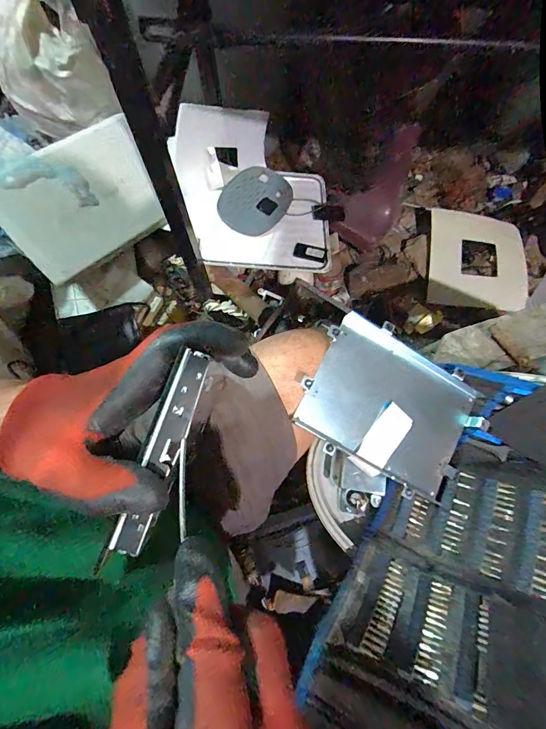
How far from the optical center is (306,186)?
0.934m

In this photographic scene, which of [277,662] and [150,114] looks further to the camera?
[150,114]

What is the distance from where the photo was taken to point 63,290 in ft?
2.594

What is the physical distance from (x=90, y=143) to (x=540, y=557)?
95.9cm

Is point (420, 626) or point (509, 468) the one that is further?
point (509, 468)

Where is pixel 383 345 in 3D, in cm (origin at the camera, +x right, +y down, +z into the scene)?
(12.7, -2.1, 42.2)

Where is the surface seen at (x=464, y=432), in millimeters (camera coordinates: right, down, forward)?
(232, 83, 448)

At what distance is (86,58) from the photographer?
0.712 metres

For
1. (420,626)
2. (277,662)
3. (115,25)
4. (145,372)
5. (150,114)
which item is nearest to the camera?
(277,662)

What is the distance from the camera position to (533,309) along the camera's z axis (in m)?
0.534

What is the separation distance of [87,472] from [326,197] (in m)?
0.921

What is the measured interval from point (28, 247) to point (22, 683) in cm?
73.9

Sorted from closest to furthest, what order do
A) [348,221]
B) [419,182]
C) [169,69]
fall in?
[169,69]
[348,221]
[419,182]

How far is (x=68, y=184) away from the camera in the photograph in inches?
28.28

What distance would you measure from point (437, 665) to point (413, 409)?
0.234 m

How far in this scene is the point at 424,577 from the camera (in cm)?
38.7

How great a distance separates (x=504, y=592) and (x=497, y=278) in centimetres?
78.2

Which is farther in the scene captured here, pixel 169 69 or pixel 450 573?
pixel 169 69

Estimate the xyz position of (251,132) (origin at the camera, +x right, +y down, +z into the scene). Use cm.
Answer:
(-5.1, -54.4, 86.8)

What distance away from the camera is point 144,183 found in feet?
2.563

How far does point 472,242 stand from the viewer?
95.1cm

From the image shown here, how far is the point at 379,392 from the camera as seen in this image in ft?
1.384

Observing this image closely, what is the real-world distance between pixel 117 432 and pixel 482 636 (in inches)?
14.17
